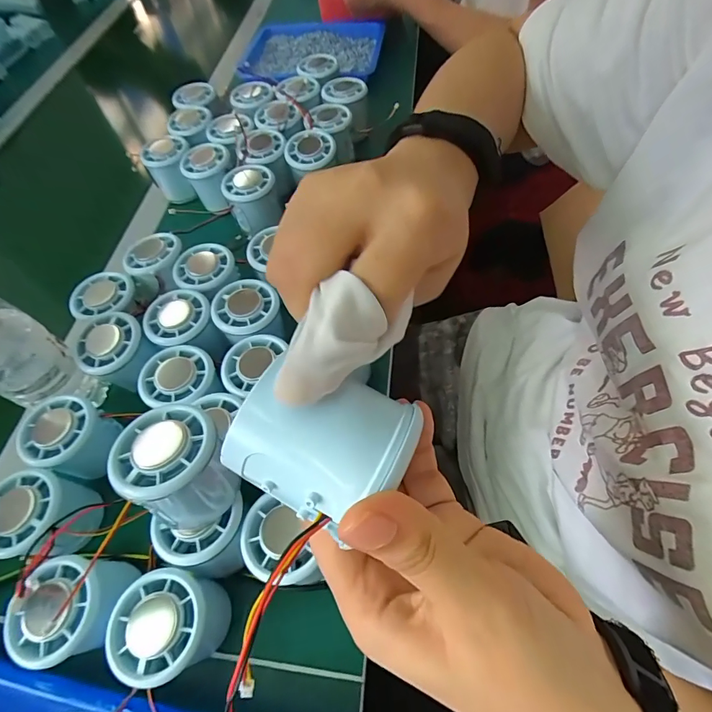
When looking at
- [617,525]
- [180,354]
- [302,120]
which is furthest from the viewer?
[302,120]

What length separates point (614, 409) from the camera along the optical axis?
29.7 cm

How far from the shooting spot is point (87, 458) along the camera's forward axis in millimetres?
323

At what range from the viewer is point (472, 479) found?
0.449 meters

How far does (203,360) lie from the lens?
12.74 inches

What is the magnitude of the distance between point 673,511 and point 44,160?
127.3cm

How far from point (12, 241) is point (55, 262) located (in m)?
0.100

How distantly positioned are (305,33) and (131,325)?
2.118 feet

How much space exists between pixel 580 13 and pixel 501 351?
1.016 feet

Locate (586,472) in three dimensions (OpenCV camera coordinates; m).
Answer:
(0.174, 0.088, 0.301)

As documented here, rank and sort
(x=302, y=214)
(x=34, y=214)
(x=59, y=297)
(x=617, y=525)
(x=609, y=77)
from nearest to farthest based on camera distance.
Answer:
(x=302, y=214) < (x=609, y=77) < (x=617, y=525) < (x=34, y=214) < (x=59, y=297)

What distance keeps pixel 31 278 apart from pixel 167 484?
3.459ft

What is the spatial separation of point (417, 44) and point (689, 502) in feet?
2.307

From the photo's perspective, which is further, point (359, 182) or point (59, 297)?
point (59, 297)

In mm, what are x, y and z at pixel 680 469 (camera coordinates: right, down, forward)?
(176, 62, 215)

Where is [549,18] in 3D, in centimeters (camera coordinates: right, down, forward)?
(12.7, -22.3, 26.2)

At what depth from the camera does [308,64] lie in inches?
21.67

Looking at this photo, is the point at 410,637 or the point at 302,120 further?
the point at 302,120

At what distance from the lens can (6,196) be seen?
0.821 m

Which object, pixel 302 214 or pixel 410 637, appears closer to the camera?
pixel 410 637

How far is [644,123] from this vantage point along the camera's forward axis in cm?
23.7

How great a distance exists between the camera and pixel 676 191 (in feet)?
0.757

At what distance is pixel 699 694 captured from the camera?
0.703ft
